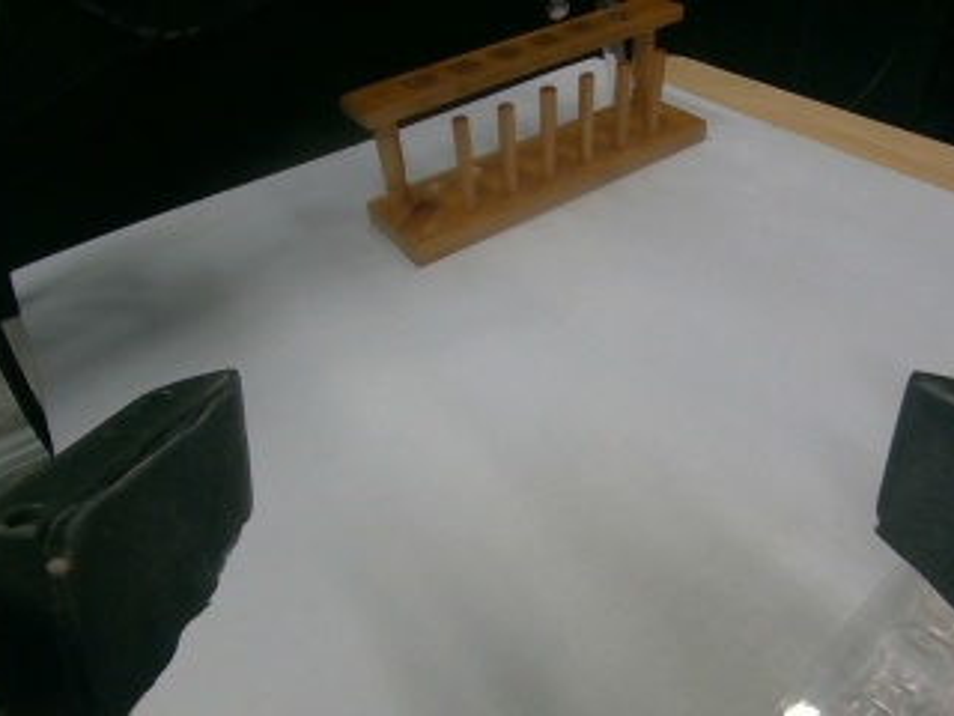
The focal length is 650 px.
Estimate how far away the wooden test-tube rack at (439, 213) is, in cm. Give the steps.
Physical size ≈ 10.1 cm
Opposite edges: (503, 41), (557, 203)
Size in pixels = √((557 − 503)² + (203 − 41)²) = 171 px
Depth = focal length × physical size / size in pixels = 650 × 10.1 / 171 = 38.4 cm
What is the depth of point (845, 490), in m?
0.255
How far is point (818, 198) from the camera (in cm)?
40.3
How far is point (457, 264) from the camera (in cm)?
38.5
